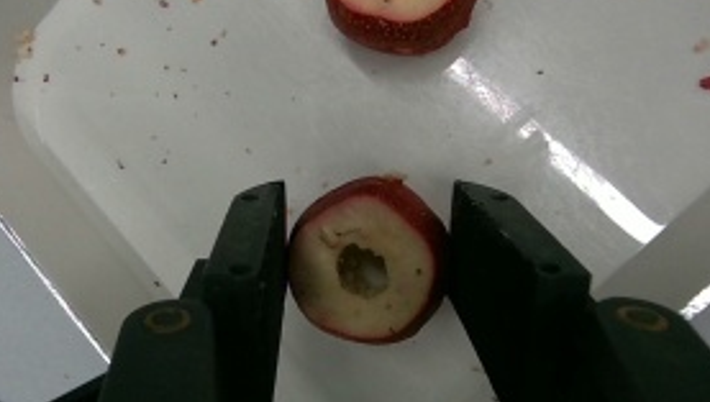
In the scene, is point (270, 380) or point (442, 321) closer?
point (270, 380)

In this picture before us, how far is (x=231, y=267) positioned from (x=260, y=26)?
6.9cm

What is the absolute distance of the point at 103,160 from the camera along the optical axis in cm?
12.9

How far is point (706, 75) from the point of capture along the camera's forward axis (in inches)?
4.19

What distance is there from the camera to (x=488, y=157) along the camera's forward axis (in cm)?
11.3

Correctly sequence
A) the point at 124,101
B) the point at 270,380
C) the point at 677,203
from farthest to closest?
the point at 124,101 → the point at 677,203 → the point at 270,380

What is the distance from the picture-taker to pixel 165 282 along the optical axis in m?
0.13

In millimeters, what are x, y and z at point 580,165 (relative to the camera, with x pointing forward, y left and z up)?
(110, -43, 7)

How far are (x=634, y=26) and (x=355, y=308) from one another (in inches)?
2.97

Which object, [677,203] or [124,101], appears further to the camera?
[124,101]

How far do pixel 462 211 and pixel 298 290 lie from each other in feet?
0.10

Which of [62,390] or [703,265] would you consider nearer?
[703,265]

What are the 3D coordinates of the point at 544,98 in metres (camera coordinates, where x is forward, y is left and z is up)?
(0.112, -0.037, 0.020)

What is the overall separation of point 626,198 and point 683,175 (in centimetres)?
1.1

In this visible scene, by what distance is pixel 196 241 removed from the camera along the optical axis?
125mm

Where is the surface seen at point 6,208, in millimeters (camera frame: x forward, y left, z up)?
(126, 82, -2)

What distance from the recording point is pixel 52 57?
13.2cm

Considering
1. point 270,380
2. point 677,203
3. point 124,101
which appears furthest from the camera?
point 124,101

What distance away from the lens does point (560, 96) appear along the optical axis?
111mm

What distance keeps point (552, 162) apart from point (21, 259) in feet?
0.42

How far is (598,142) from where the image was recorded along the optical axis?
4.32 inches

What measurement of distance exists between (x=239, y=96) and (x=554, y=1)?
68 mm

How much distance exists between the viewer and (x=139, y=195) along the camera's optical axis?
0.419ft
